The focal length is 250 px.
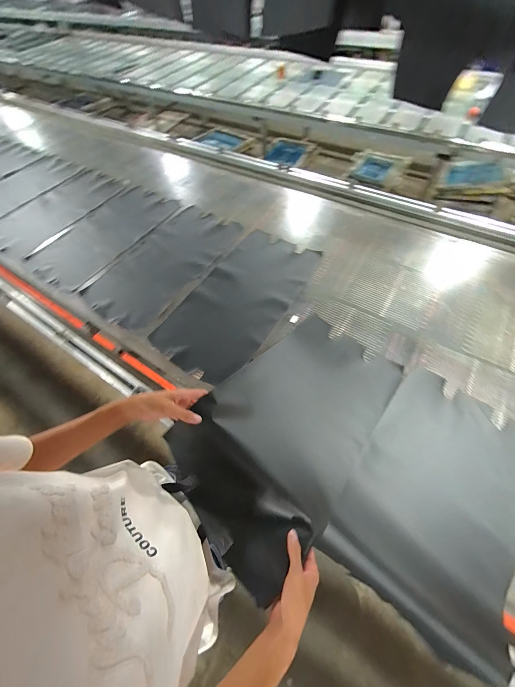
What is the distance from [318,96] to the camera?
194.7cm

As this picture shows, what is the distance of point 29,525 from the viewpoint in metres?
0.237

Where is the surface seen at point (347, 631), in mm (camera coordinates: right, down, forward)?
(372, 1193, 1031)

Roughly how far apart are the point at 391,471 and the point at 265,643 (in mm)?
432

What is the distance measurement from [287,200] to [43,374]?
2.056 metres

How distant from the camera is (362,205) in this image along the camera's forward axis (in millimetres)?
1199

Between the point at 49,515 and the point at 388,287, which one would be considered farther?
the point at 388,287

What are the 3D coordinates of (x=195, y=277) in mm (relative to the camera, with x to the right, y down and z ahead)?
(-245, -260, 989)

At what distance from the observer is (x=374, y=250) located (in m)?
1.010

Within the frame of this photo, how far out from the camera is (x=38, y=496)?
26.4 centimetres

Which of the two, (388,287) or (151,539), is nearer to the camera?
(151,539)

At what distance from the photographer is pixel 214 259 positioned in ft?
3.362

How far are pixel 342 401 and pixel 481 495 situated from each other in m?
0.365

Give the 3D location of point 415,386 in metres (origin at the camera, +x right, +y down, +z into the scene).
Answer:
(0.455, 0.123, 0.716)

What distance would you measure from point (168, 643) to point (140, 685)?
5.9 cm

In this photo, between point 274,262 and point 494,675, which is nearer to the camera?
point 494,675

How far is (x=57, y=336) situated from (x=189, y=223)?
711mm

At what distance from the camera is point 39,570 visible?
222 mm

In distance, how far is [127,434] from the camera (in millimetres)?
1344

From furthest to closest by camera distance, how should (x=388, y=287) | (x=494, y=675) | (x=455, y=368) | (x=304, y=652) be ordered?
(x=304, y=652) > (x=388, y=287) > (x=455, y=368) > (x=494, y=675)

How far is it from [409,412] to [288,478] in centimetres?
39.9

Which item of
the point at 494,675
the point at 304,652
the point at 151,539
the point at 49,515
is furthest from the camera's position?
the point at 304,652

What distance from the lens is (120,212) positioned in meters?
1.193
